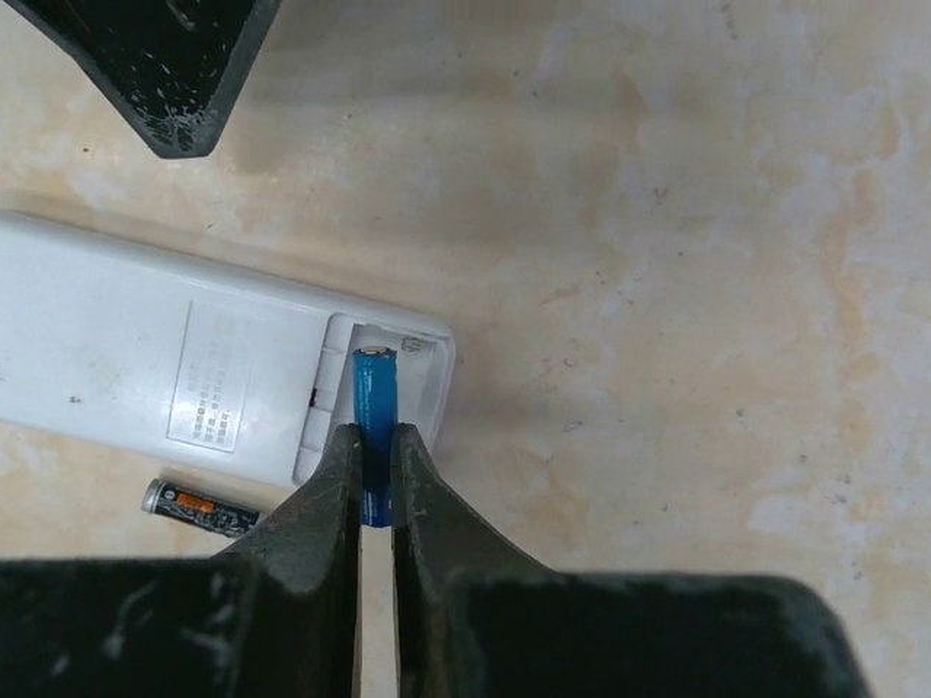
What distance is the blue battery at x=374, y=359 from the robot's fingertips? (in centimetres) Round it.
The Euclidean distance from the gripper fingertips to the blue battery at x=374, y=359 is 2 cm.
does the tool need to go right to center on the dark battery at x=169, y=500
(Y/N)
N.
